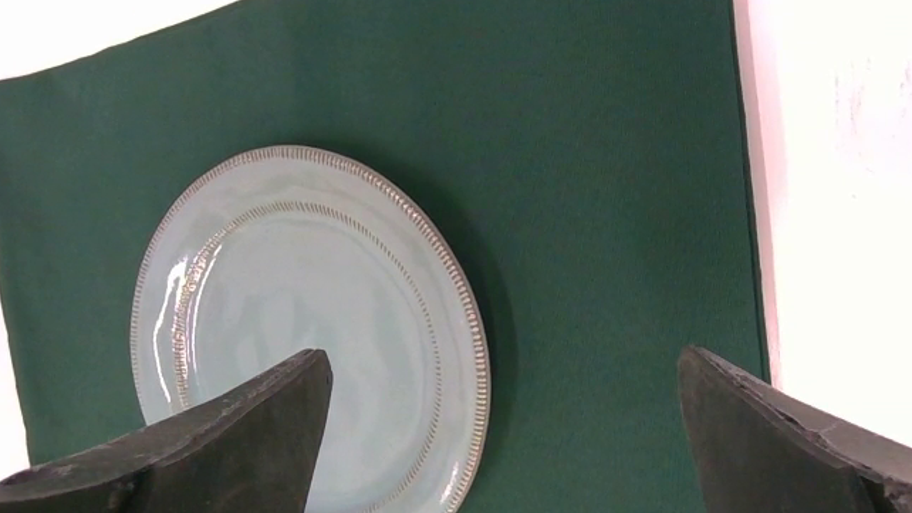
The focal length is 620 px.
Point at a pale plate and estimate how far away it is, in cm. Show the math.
Pixel: (299, 260)
Edge pixels: (174, 204), (462, 497)
Size in the image = sqrt((462 - 174)^2 + (497 - 204)^2) = 411 px
Real size ≈ 21.7 cm
Depth = focal length * real size / size in the image = 620 * 21.7 / 411 = 32.7 cm
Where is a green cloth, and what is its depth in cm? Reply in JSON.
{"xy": [512, 74], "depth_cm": 27.5}
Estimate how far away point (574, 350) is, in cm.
27.8
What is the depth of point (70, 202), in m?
0.382
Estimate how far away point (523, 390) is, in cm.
28.9
